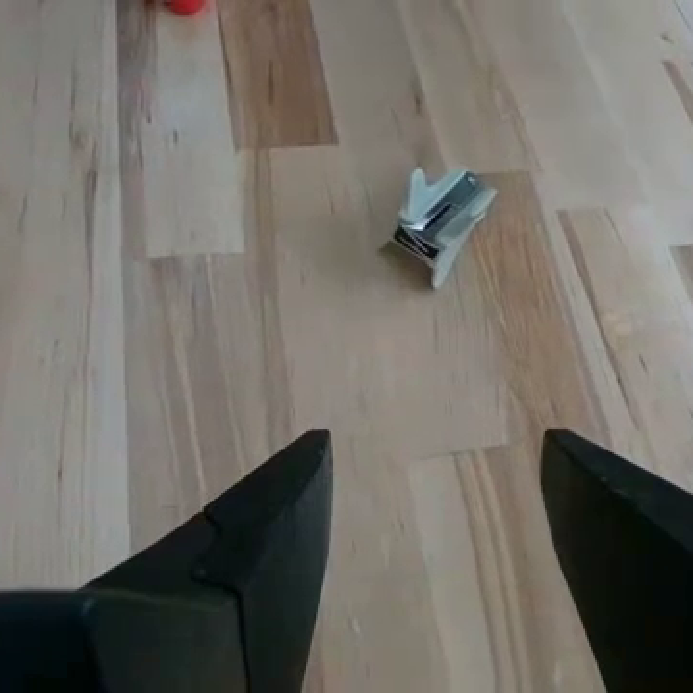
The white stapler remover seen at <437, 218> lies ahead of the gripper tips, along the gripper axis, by 5.3 inches.
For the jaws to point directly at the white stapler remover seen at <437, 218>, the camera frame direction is up.
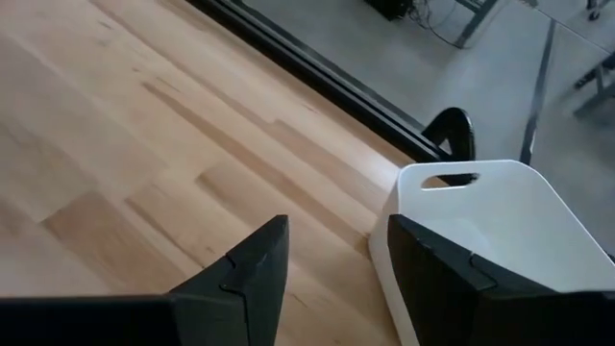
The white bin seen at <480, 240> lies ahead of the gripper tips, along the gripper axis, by 6.4 inches.
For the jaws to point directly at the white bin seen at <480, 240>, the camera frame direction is down.
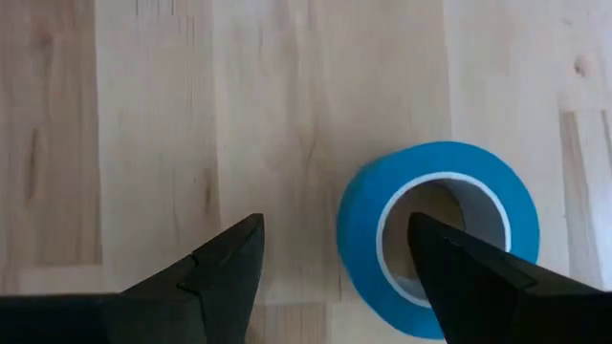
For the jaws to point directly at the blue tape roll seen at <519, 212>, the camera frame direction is up.
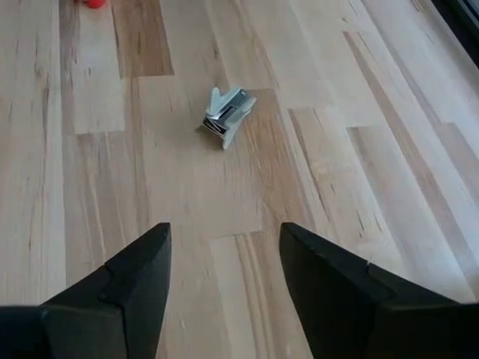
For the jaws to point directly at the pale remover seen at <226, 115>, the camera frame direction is up.
